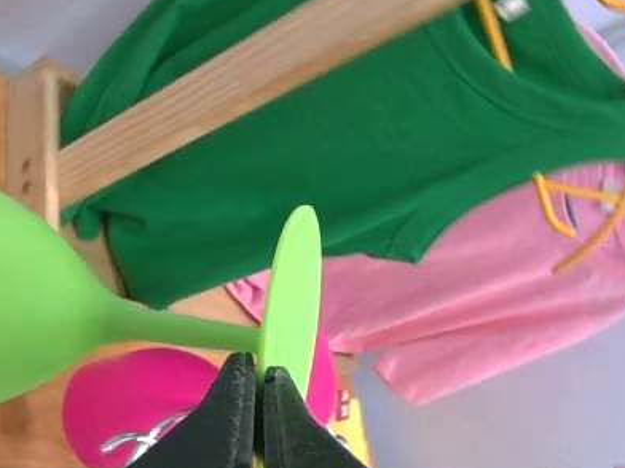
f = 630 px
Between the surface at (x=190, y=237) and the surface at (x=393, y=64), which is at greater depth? The surface at (x=190, y=237), I'd say.
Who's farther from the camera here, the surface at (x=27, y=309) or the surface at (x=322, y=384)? It's the surface at (x=322, y=384).
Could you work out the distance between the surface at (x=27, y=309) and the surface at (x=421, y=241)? Around 391 mm, point to point.
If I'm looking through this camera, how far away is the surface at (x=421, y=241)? Roughly 516 mm.
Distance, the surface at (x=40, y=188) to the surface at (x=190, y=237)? My estimate is 136 mm.
